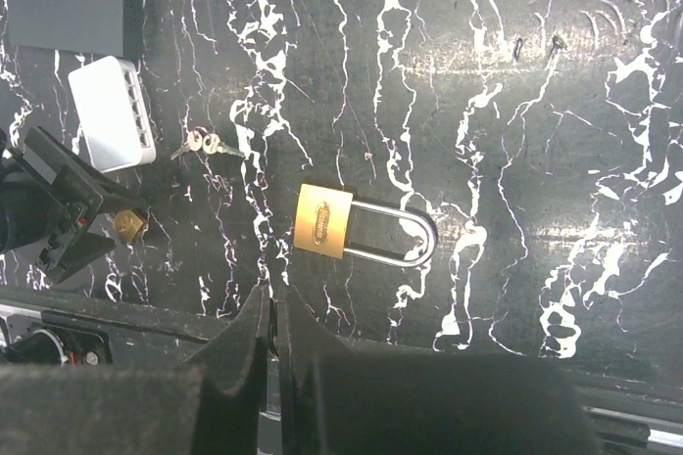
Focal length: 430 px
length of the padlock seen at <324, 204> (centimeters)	11.5
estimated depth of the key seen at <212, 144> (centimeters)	39.4
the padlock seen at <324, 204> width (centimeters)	4.6
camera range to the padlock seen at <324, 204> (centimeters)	34.9
